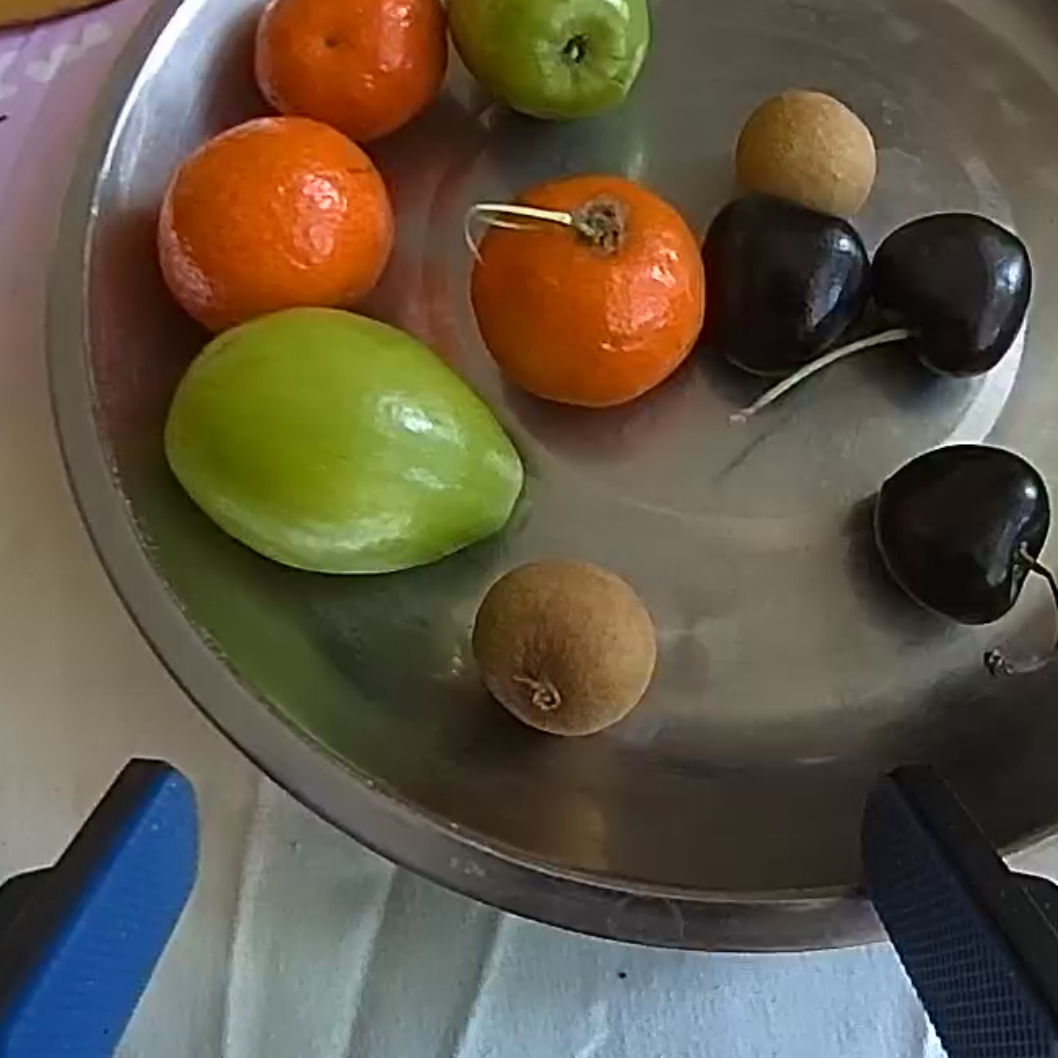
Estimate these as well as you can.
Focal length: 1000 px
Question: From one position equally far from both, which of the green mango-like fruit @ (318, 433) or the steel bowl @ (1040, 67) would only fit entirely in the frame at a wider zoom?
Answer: the steel bowl

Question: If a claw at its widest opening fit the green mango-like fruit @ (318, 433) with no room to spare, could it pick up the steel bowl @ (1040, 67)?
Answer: no

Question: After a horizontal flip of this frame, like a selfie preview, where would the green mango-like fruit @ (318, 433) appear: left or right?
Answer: right

